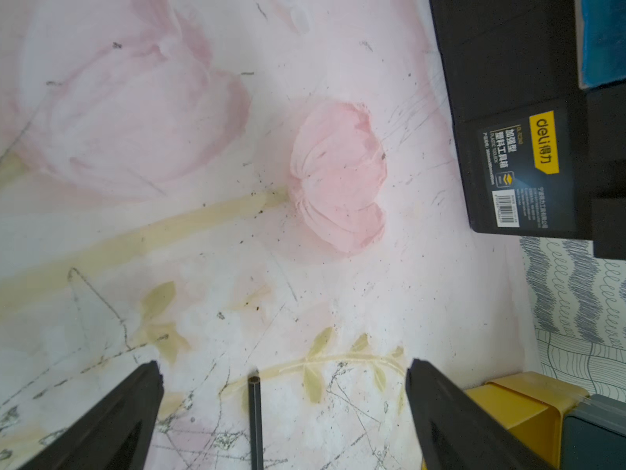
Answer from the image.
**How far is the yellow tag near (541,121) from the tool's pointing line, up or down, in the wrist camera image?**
Should be 0.062 meters up.

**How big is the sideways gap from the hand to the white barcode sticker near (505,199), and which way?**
Something like 0.239 meters right.

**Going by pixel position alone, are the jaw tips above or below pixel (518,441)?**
In the shot, the jaw tips are above pixel (518,441).

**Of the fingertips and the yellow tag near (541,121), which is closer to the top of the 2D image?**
The yellow tag near (541,121) is nearer the top of the 2D image than the fingertips.

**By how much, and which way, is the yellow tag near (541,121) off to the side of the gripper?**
Roughly 0.233 meters right.

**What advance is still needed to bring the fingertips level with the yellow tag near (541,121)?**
The yellow tag near (541,121): 0.191 meters.

